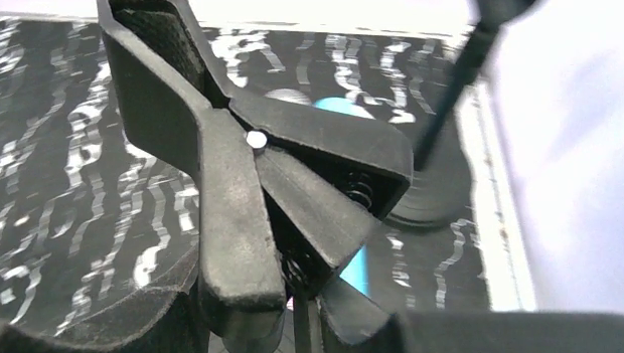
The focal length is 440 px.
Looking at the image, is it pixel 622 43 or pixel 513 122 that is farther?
pixel 513 122

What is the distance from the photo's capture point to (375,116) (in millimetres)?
458

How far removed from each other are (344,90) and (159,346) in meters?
0.427

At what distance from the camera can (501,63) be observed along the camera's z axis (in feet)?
1.693

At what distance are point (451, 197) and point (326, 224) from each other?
12.88 inches

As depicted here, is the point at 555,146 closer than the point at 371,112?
Yes

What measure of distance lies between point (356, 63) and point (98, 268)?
337 millimetres

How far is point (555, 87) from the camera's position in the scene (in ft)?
1.372

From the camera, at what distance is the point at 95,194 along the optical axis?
1.259ft

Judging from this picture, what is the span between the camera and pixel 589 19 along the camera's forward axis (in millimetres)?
382

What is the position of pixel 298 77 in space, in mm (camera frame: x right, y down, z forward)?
(-16, -106, 477)

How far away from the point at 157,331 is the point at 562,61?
1.449 ft

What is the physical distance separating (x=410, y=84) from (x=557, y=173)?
0.168 m

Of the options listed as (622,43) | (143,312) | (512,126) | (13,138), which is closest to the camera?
(143,312)

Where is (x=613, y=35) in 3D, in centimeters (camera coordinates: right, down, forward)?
(22.8, -10.6, 35.3)

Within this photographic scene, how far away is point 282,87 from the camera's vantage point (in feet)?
1.538

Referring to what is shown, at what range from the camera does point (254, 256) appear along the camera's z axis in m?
0.073

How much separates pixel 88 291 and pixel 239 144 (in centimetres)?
32.1

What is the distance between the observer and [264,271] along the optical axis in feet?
0.240

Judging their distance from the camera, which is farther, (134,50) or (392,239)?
(392,239)

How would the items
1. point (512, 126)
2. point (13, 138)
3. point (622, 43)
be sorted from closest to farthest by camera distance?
point (622, 43) → point (13, 138) → point (512, 126)

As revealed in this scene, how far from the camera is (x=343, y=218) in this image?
3.49 inches

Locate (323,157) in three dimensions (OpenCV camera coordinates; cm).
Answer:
(0.2, -0.4, 9.6)
